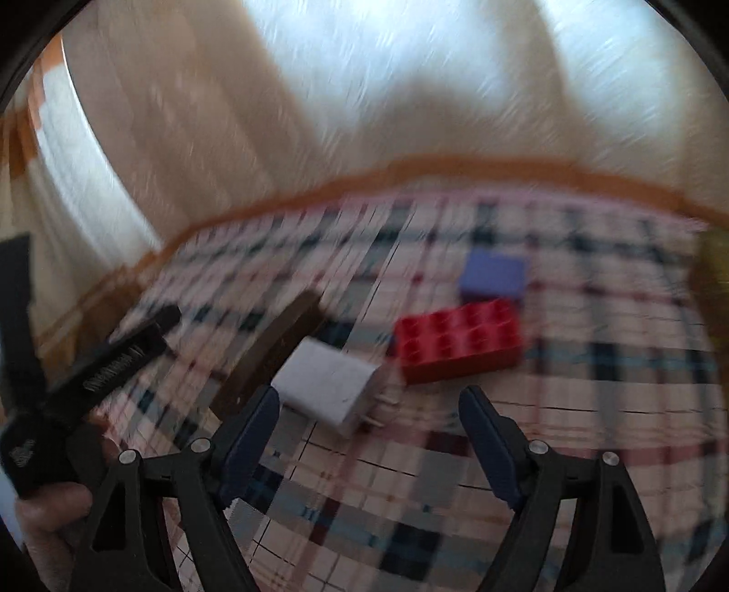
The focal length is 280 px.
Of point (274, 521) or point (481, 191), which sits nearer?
point (274, 521)

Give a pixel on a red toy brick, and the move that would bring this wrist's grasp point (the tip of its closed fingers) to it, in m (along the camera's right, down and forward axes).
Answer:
[458,341], offset (0.042, -0.023, -0.001)

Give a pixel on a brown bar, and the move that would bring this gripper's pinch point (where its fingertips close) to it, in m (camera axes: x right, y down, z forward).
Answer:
[273, 350], offset (-0.054, -0.016, 0.022)

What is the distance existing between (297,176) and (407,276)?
21.7cm

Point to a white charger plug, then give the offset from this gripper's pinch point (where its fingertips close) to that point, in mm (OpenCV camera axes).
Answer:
(325,387), offset (-21, -2, -1)

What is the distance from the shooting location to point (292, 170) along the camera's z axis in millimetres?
305

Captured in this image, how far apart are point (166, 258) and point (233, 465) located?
604 mm

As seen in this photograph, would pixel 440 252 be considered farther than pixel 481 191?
No

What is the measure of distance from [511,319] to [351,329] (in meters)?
0.098

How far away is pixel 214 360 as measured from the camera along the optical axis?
0.650 ft

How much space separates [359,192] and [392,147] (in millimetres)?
67

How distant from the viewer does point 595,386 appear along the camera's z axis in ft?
0.339

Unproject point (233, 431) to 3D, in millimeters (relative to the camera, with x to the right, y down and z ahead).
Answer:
(-43, 37, 76)

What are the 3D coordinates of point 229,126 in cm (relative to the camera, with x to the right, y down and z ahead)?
(-17.5, -23.7, 26.5)

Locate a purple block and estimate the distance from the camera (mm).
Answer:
(494, 273), 150 mm

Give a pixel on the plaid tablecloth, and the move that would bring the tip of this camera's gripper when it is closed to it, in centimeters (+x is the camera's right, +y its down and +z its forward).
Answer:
(570, 410), offset (9.6, 1.0, -2.7)

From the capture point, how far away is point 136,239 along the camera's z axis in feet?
1.584

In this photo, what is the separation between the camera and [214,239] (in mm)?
398

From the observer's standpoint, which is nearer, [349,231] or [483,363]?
[483,363]

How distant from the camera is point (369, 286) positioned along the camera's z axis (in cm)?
20.2

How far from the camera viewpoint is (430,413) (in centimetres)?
12.7

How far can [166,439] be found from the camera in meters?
0.156
